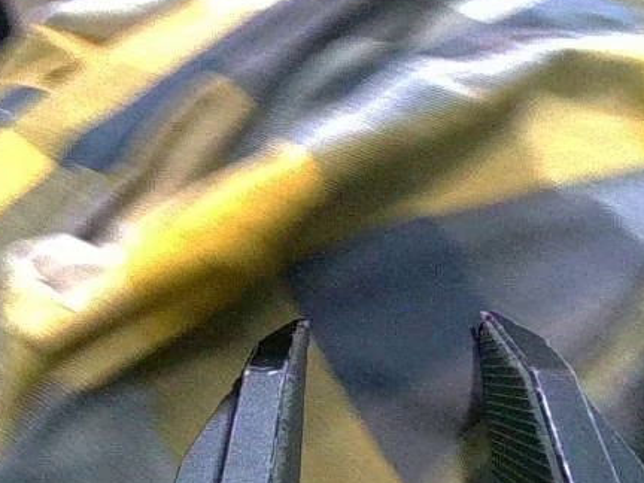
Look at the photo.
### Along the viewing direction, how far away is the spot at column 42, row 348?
10.6 cm

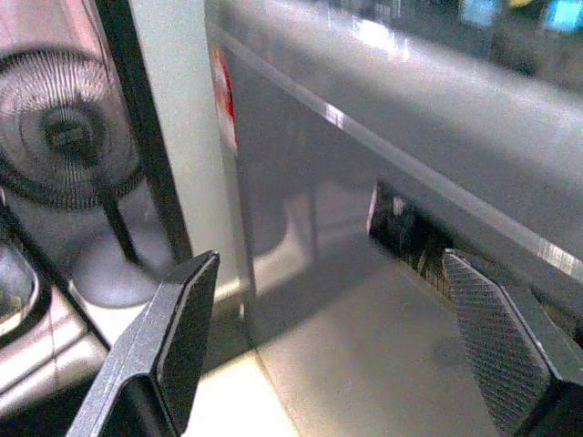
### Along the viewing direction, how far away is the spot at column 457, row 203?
19.1 cm

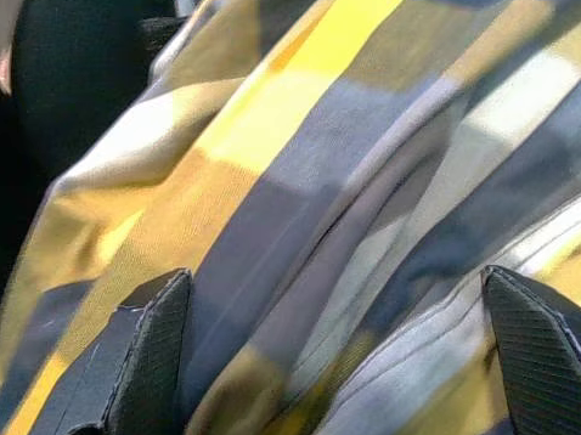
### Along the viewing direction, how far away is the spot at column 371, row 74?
11.5 cm

